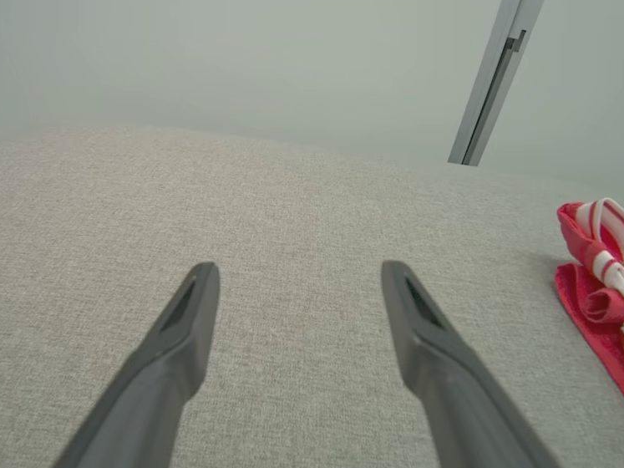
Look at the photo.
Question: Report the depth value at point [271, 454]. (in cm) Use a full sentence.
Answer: Along the camera's viewing axis, point [271, 454] is 17.6 cm out.

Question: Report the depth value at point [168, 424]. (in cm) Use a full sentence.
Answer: Along the camera's viewing axis, point [168, 424] is 7.0 cm out.

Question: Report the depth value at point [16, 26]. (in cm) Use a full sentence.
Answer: Along the camera's viewing axis, point [16, 26] is 69.8 cm out.

